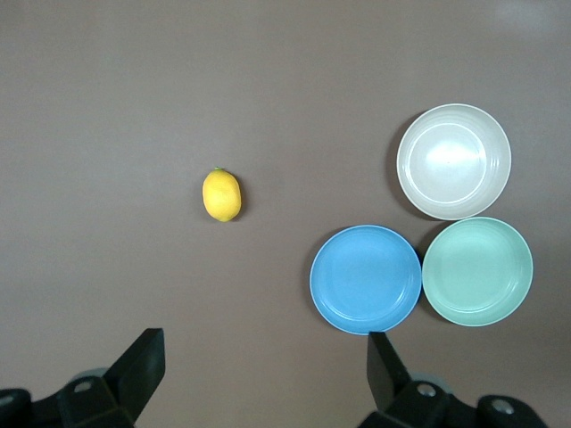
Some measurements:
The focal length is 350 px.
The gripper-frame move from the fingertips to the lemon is 0.10 m to the left, 0.07 m up and 0.40 m forward.
